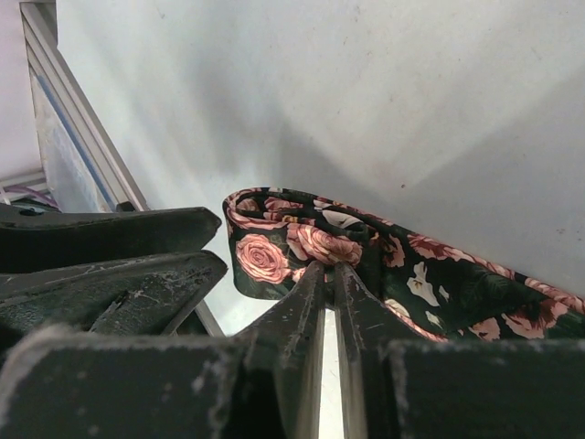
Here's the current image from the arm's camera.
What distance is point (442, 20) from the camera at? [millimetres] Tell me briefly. Point (442, 20) sits about 102 mm away.
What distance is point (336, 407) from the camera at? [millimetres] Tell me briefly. Point (336, 407) sits about 213 mm away.
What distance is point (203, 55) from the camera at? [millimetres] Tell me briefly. Point (203, 55) sits about 193 mm away.
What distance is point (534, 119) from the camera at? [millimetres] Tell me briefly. Point (534, 119) sits about 93 mm away.
